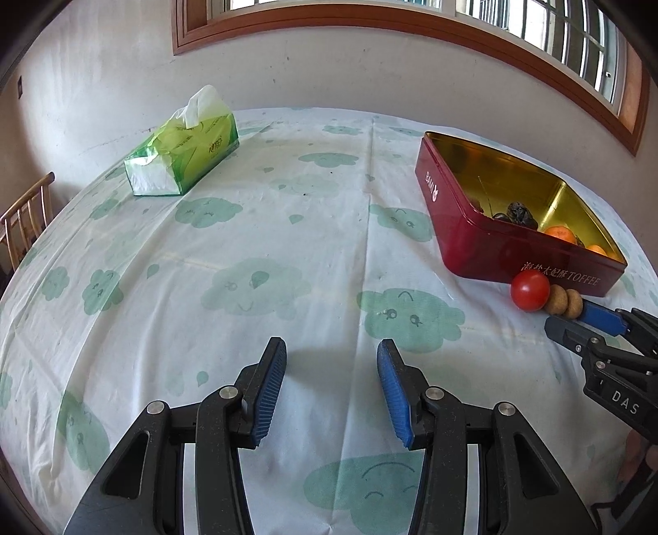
Pixel <425, 346> is at a depth of 0.131 m.
Behind pixel <415, 293>, at a greater camera distance, sits pixel <371, 124>, by 0.235 m.
The distance between the lens and pixel <424, 354> is 0.128 m.
